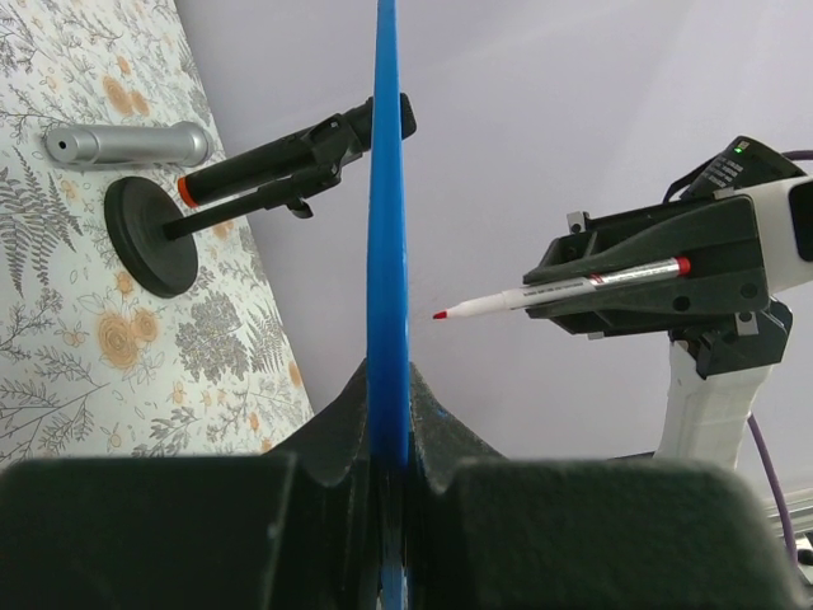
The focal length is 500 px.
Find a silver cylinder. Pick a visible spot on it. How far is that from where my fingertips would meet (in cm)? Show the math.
Where the fingertips would meet: pixel (391, 370), depth ≈ 14.9 cm
Silver cylinder: pixel (184, 145), depth ≈ 51.9 cm
Ahead = object depth - fingertip depth = 51.9 - 14.9 = 37.0 cm
Right of the fingertips ≈ -22.1 cm
Down from the fingertips ≈ -19.0 cm
Distance = √(ahead² + right² + down²) = √(37.0² + (-22.1)² + (-19.0)²) = 47.1 cm
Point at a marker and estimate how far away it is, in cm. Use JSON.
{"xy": [653, 272], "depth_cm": 25.1}
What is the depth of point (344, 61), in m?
0.753
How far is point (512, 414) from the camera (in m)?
0.802
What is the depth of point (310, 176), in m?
0.437
